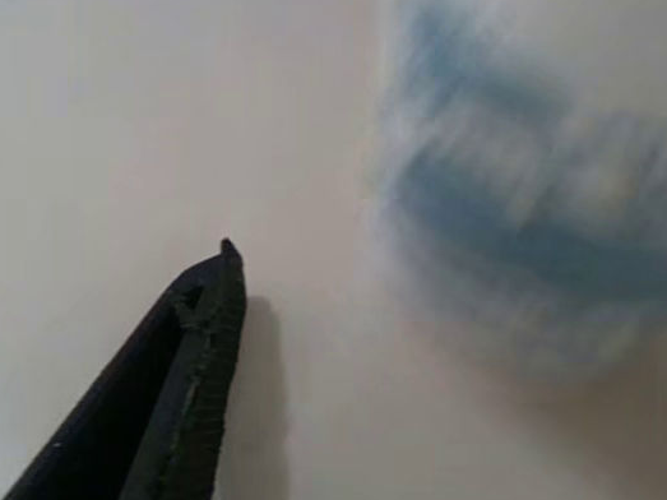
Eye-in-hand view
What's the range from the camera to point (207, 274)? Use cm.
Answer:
11.8
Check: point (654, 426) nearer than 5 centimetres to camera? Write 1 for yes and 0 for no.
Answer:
0
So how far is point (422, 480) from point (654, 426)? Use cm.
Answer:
3.7
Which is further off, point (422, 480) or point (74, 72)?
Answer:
point (74, 72)
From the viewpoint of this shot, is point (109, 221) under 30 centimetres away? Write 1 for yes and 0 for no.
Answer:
1
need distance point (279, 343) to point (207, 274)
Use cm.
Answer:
1.5
